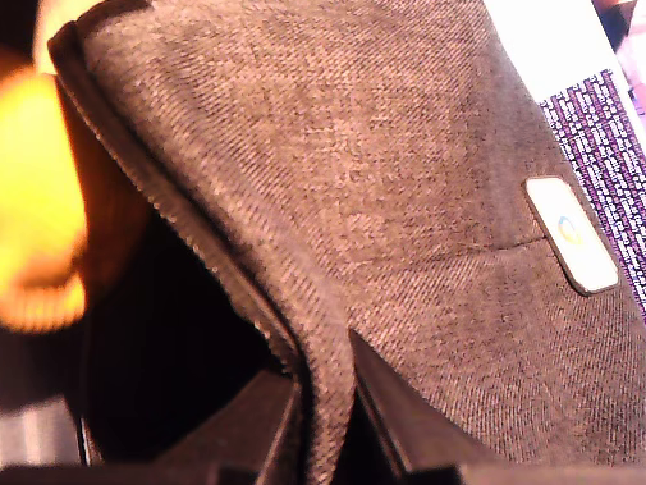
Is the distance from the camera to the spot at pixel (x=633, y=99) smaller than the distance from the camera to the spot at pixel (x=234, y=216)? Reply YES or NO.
NO
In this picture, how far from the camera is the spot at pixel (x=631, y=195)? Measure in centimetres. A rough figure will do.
~48 cm
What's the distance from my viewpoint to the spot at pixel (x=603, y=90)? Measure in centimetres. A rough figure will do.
~49 cm
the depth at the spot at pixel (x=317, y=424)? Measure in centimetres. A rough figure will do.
~10 cm
